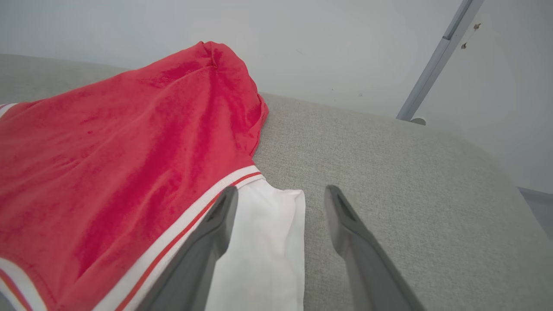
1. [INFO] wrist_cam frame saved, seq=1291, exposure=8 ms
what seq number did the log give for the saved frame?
The log gave seq 1291.
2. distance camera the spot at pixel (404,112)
52.4 centimeters, roughly.
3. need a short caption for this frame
A gripper reaches toward red and white striped-edge cloth on a grey surface.
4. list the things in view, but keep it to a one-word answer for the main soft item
Fabric
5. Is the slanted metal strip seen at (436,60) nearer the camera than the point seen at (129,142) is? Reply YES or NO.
NO
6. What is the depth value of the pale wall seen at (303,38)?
I'd say 40.9 centimeters.
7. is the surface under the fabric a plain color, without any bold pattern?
Yes, it's a plain grey surface.
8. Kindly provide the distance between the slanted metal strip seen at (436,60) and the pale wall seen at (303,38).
The distance is about 29.0 centimeters.
